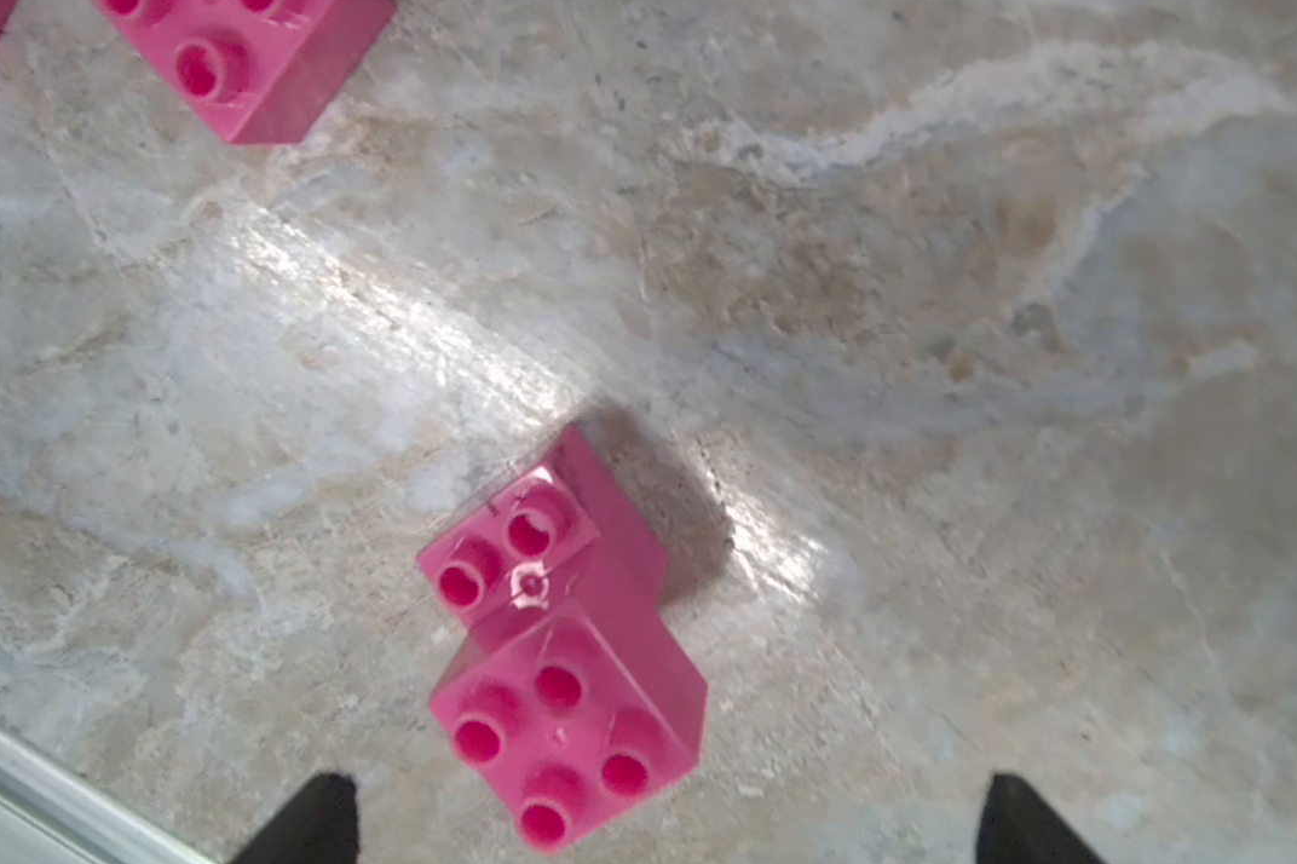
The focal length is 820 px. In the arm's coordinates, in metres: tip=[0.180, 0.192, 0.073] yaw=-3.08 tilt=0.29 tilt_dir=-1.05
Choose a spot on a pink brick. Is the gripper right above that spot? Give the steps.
Pink brick: at (566, 723)
Going straight down, the gripper lands at: (732, 564)
Offset right in the image ≈ -0.023 m
Offset up in the image ≈ -0.008 m
Image right, in the arm's axes = (cos(yaw), sin(yaw)) = (cos(-3.08), sin(-3.08)) = (-0.998, -0.062)
Image up, in the arm's axes = (-sin(yaw), cos(yaw)) = (0.062, -0.998)
Move = offset right · image right + offset up · image up = -0.023 · (-0.998, -0.062) + (-0.008) · (0.062, -0.998) = (0.022, 0.009) m
New position = tip + move = (0.180, 0.192) + (0.022, 0.009) = (0.202, 0.201) m
Length of the move = √(0.022² + 0.009²) = 0.024 m
Lined up (within 0.02 m)? 0.024 ≥ 0.02, so no
